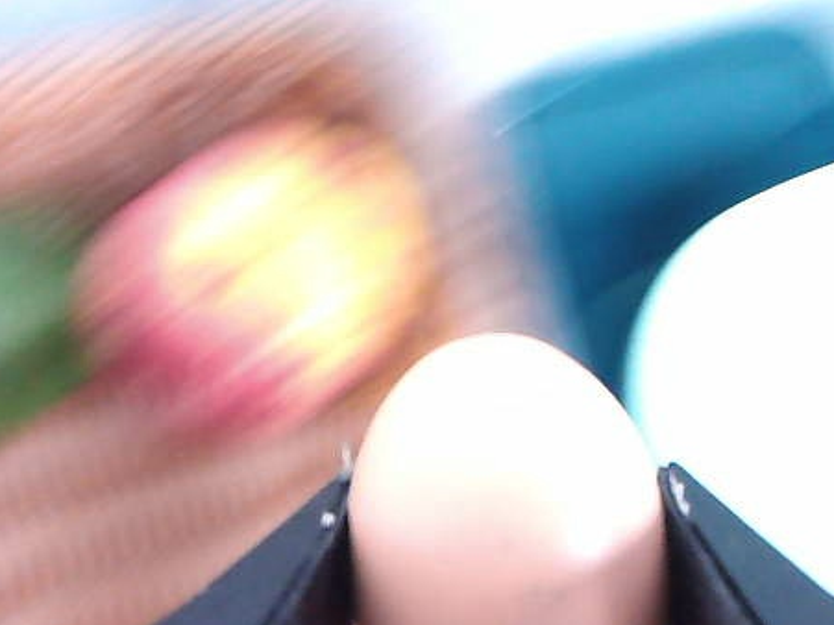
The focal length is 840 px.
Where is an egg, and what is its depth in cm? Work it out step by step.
Location: (507, 507)
Endpoints: (352, 536), (662, 536)
Size in the image = 662 − 352 = 310 px
True size ≈ 4.1 cm
Distance from the camera = focal length × true size ÷ size in the image = 840 × 4.1 ÷ 310 = 11.1 cm
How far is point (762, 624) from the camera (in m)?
0.085
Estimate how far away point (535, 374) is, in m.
0.116
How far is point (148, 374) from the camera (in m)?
0.203
